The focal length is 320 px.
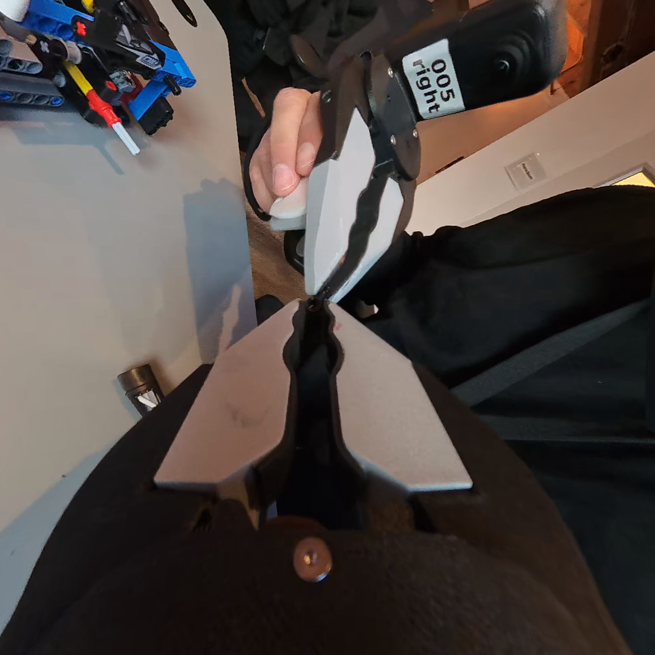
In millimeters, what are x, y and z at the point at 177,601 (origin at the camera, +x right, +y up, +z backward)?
(-21, -39, -44)

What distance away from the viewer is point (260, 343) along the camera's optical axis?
10.4 centimetres

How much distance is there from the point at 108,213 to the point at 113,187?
0.018 meters

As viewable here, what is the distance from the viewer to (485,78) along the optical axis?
0.183 meters

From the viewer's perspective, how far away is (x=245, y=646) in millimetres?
40

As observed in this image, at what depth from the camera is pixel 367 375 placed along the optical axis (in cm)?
9.2

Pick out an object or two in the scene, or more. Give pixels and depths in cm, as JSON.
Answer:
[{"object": "dark cylinder", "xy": [139, 384], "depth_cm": 13.5}]

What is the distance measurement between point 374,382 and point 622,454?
0.200 metres

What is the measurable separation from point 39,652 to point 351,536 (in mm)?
43

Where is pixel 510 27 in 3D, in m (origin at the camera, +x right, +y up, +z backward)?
(0.087, 0.142, -0.160)

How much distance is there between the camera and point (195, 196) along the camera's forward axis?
9.03 inches

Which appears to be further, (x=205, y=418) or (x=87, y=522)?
(x=205, y=418)

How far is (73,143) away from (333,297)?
0.153 m

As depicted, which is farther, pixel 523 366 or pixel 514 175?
pixel 514 175

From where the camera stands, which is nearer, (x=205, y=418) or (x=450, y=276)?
(x=205, y=418)

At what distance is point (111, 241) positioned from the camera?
158 millimetres

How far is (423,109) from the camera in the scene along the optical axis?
0.709ft

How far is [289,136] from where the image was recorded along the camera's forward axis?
18.1cm
